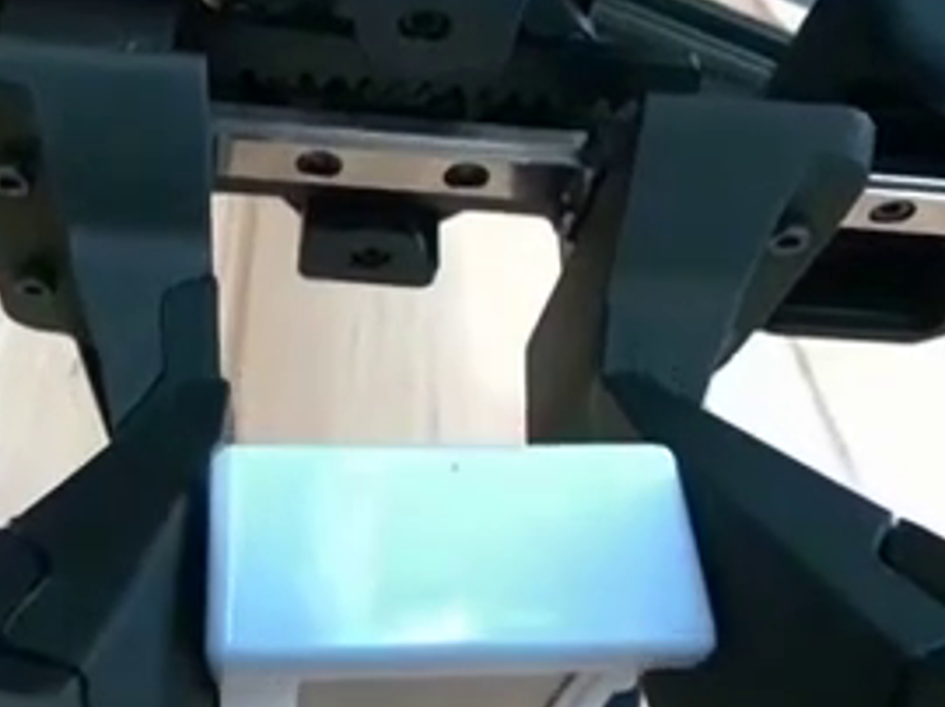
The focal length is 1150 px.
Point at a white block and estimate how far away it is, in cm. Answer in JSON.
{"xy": [456, 589], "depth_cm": 8.1}
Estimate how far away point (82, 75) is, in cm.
12.5
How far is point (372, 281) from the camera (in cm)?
16.9
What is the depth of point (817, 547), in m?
0.07
